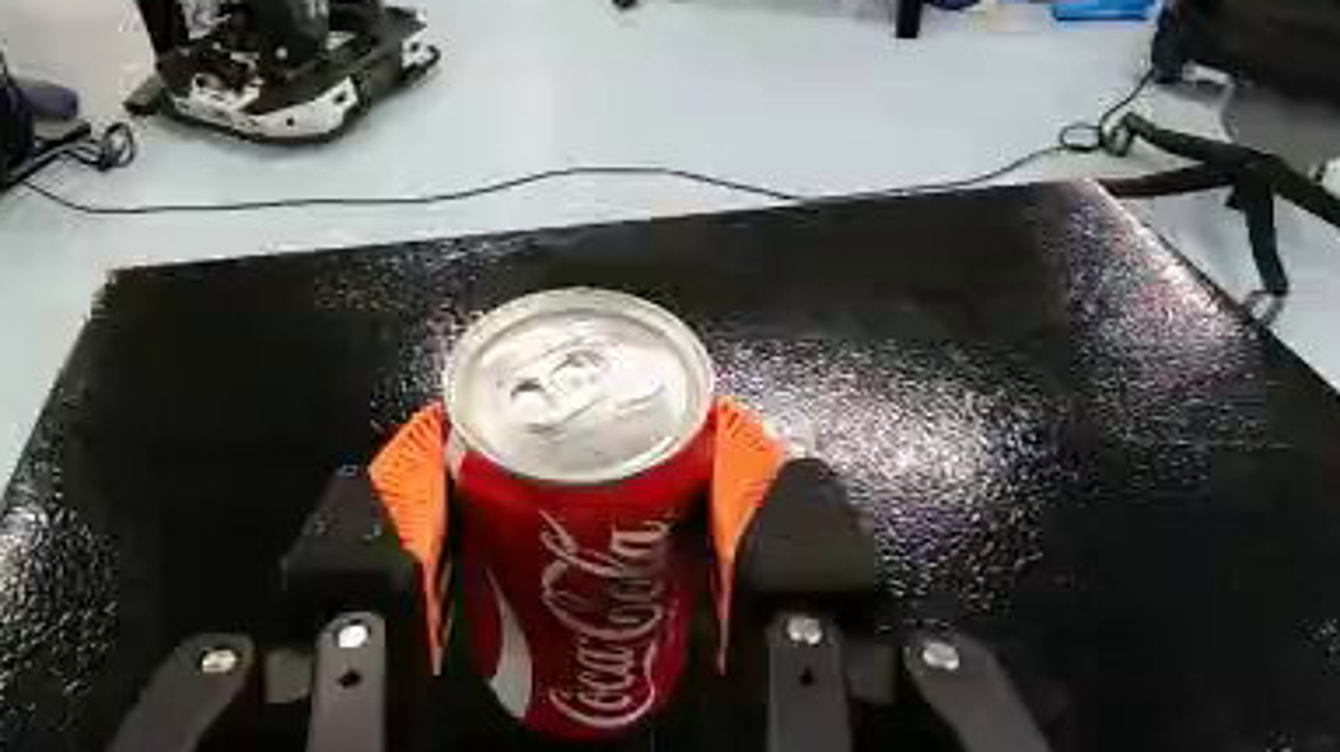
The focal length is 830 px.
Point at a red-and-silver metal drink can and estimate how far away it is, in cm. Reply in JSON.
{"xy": [582, 393], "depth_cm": 16.9}
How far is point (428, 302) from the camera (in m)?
0.345
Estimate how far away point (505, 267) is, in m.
0.361
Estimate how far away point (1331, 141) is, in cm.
156.9
